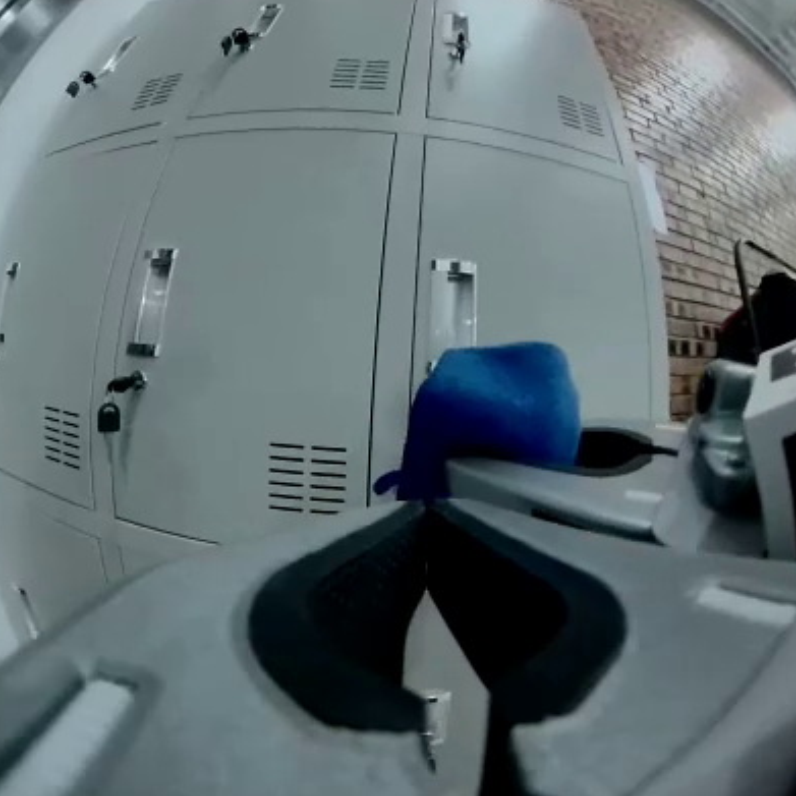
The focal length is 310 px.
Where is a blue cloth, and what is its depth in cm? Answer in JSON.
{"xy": [505, 404], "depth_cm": 13.5}
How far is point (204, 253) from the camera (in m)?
0.246
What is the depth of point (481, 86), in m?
0.309
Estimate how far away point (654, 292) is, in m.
0.305
